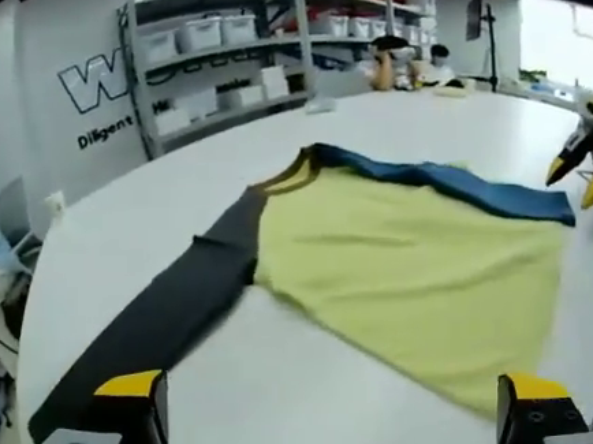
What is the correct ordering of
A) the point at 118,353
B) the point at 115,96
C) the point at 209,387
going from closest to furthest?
the point at 209,387, the point at 118,353, the point at 115,96

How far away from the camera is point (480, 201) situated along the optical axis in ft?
1.039

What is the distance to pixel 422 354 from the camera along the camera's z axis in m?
0.173

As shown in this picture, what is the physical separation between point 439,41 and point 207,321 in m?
5.734

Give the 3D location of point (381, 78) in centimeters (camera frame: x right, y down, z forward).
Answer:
(49.5, -89.8, 158.3)

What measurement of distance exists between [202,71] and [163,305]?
2.767 meters

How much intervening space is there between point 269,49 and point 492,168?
2976mm

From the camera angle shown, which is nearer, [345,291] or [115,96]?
[345,291]

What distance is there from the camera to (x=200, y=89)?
2476 mm

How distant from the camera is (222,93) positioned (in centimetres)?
248.7

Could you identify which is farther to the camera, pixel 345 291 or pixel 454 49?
pixel 454 49

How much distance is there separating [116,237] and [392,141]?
60.0cm

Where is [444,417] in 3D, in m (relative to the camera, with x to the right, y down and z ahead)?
(0.088, 0.119, 0.130)

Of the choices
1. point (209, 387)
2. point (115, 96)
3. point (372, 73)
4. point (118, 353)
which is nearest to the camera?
point (209, 387)

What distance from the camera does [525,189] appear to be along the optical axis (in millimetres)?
335

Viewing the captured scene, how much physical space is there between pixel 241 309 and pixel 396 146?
0.484 m

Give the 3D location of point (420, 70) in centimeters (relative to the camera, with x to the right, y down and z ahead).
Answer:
(84.4, -112.0, 175.2)

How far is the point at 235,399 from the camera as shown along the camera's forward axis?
172mm

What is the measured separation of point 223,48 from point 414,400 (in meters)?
2.346

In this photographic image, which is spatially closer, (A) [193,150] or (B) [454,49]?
(A) [193,150]

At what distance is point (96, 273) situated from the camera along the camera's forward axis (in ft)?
1.167

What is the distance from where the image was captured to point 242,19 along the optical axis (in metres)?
1.916

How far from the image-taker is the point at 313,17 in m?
2.867
